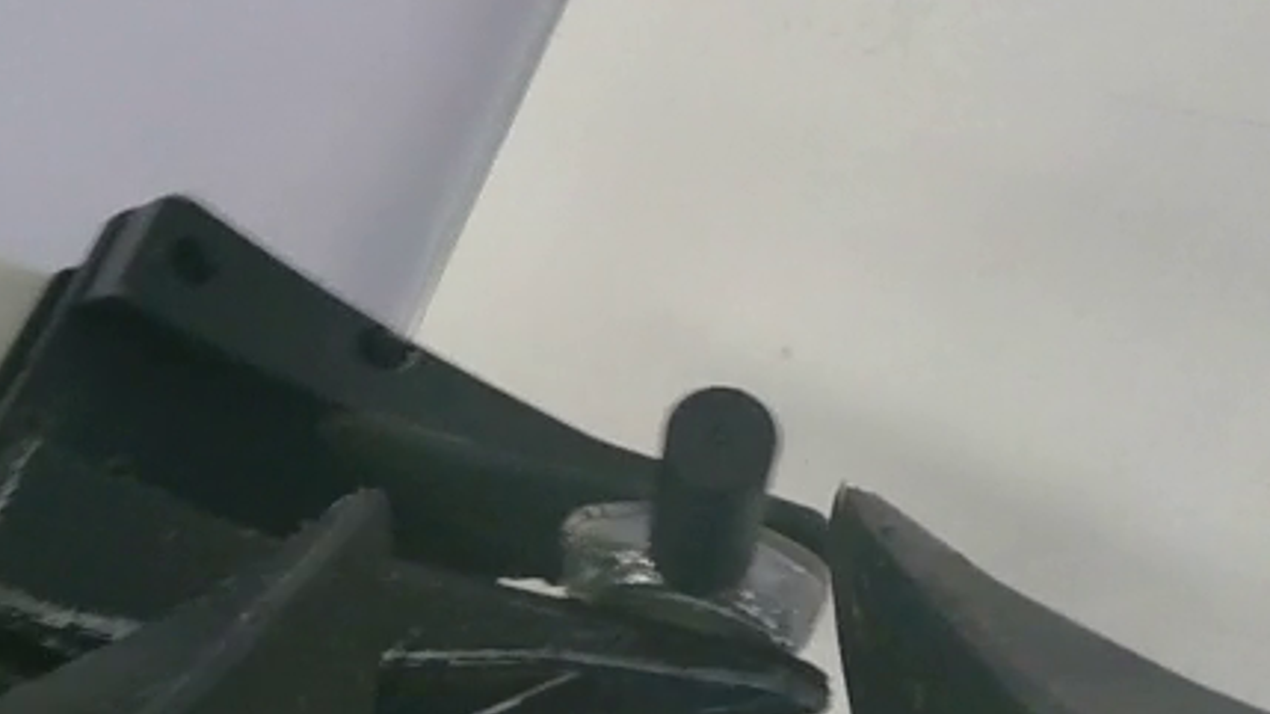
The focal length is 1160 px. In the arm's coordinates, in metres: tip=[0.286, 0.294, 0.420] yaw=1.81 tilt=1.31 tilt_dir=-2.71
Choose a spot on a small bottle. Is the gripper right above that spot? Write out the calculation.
Small bottle: at (697, 543)
Spot straight below the gripper: (673, 537)
Offset right in the image ~ 0.003 m
Offset up in the image ~ -0.002 m
Image right, in the arm's axes = (cos(yaw), sin(yaw)) = (cos(1.81), sin(1.81)) = (-0.237, 0.972)
Image up, in the arm's axes = (-sin(yaw), cos(yaw)) = (-0.972, -0.237)
Move = offset right * image right + offset up * image up = 0.003 * (-0.237, 0.972) + (-0.002) * (-0.972, -0.237) = (0.001, 0.003) m
New position = tip + move = (0.286, 0.294) + (0.001, 0.003) = (0.287, 0.297) m
Length of the move = sqrt(0.001**2 + 0.003**2) = 0.003 m
Lined up (within 0.02 m)? 0.003 < 0.02, so yes
